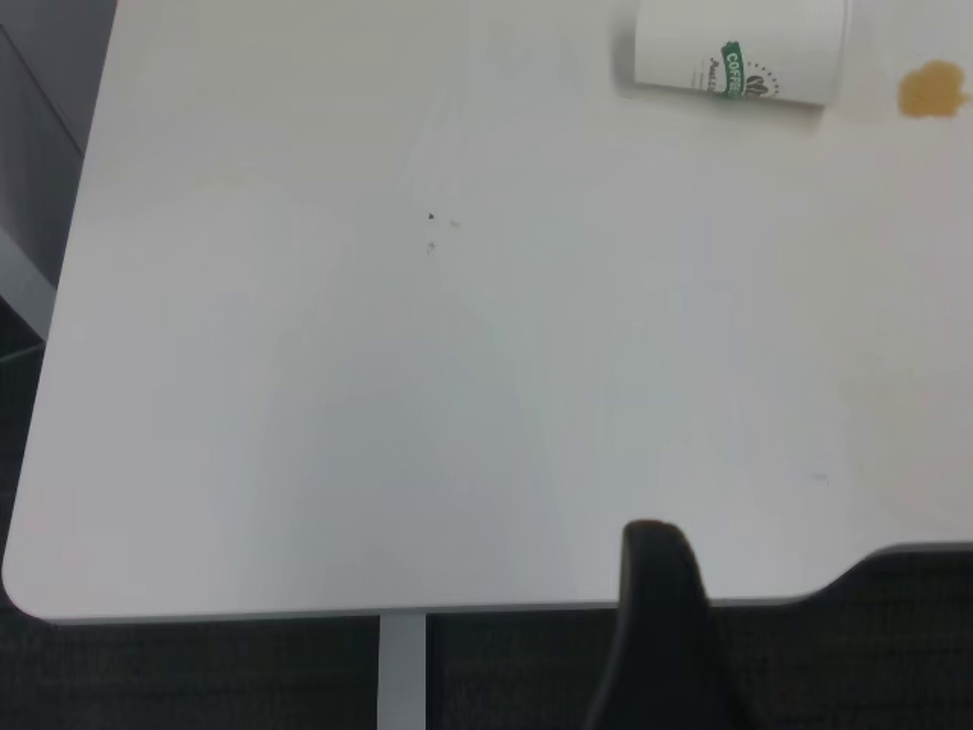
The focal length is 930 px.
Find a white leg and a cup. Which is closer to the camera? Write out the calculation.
White leg: at (403, 631), depth ~ 139.1 cm
Cup: at (735, 49), depth ~ 55.5 cm
Depths: 55.5 < 139.1
Closer to the camera: cup
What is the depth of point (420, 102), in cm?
60.1
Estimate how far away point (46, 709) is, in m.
1.368
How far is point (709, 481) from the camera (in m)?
0.490
